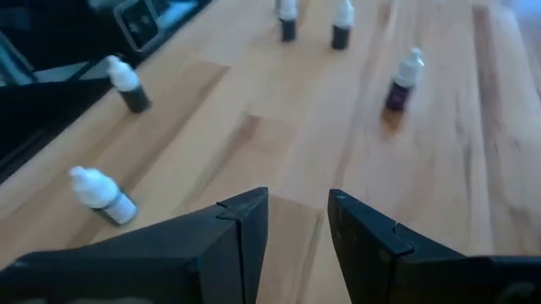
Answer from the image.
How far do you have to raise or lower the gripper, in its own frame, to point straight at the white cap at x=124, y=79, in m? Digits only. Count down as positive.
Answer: -0.035
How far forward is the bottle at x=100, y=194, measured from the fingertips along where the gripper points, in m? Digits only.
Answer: 0.033
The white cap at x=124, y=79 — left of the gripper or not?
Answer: yes
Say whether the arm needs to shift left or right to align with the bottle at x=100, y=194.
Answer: left
